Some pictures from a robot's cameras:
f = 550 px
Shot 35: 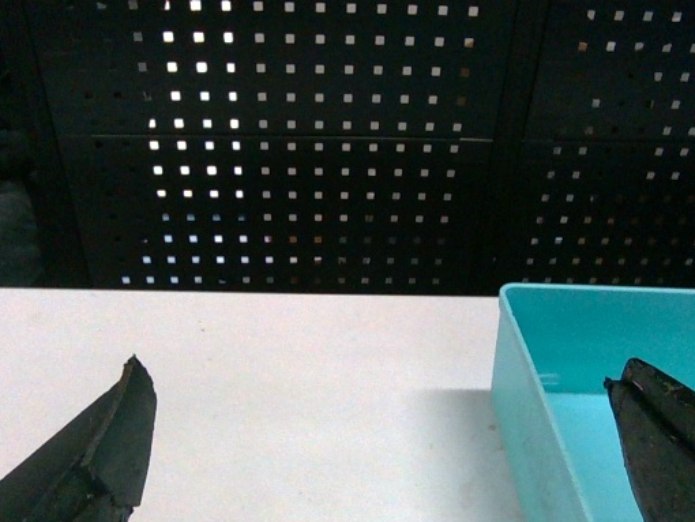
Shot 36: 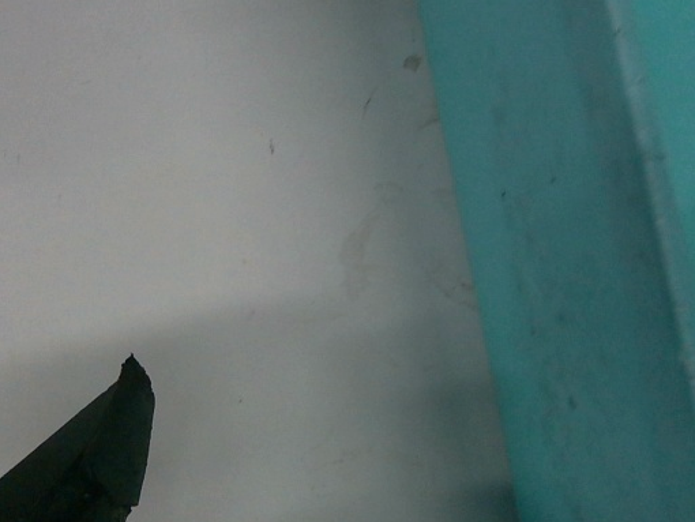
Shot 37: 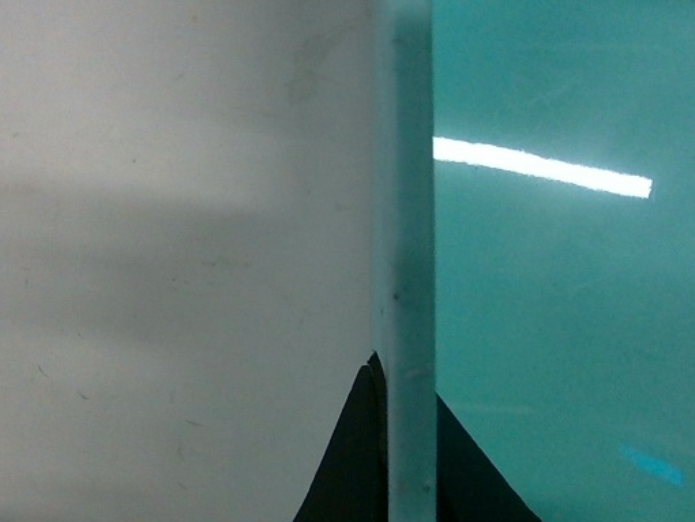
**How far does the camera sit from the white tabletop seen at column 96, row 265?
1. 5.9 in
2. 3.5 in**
1

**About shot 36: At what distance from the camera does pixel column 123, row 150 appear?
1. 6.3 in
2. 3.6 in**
1

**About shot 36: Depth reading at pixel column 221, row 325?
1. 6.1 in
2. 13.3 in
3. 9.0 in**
1

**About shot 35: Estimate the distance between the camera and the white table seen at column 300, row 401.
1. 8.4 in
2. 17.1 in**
2

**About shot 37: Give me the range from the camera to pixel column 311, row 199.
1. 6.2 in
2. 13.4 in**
1

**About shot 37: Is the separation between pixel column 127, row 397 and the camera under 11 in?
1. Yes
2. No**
1

